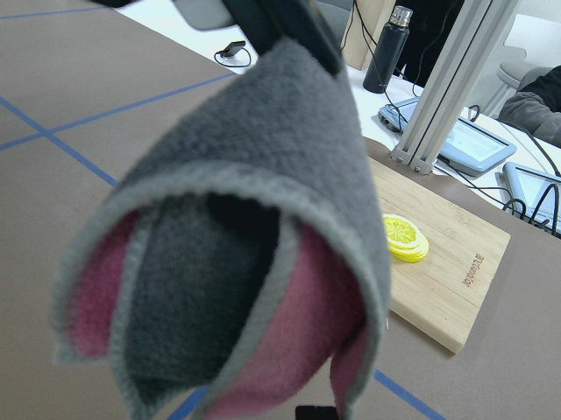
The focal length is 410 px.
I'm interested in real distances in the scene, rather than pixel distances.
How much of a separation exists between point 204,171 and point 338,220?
0.023 metres

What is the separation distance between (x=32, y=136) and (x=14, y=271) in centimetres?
23.3

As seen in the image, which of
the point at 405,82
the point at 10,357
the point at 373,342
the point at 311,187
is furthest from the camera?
the point at 405,82

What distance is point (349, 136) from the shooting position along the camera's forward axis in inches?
3.24

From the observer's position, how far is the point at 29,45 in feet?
2.359

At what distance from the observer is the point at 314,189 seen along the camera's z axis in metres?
0.065

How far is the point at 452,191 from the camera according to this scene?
641 mm

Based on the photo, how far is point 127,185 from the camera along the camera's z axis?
7.1 cm

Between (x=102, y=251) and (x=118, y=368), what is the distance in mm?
35

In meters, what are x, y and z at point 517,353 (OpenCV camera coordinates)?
(0.249, 0.153, 0.427)

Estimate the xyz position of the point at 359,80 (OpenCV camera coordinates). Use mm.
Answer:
(237, -390, 1228)

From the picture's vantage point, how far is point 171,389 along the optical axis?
0.360 ft

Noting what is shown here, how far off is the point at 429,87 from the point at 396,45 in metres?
0.595

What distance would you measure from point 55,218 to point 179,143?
0.427 metres

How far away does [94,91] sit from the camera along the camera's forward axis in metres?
0.647

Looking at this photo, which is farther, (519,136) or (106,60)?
(519,136)

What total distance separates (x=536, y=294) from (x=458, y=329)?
0.534 ft

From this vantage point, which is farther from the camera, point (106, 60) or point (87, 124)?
point (106, 60)

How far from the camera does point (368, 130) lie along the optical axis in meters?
0.988

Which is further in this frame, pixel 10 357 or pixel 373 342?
pixel 10 357

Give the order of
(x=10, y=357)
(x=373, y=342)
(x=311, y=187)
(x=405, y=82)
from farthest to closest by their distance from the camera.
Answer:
1. (x=405, y=82)
2. (x=10, y=357)
3. (x=373, y=342)
4. (x=311, y=187)

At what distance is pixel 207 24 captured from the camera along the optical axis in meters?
0.096

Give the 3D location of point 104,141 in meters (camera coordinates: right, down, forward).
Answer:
(-0.242, -0.092, 0.555)
